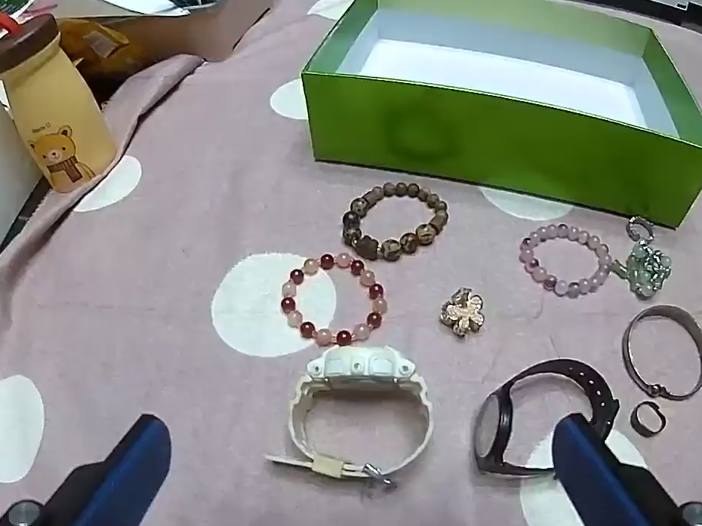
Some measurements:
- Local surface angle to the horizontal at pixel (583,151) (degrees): 89 deg
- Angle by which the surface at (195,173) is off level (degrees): 0 deg
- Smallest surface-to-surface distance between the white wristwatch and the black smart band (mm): 21 mm
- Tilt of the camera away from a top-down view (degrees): 37 deg
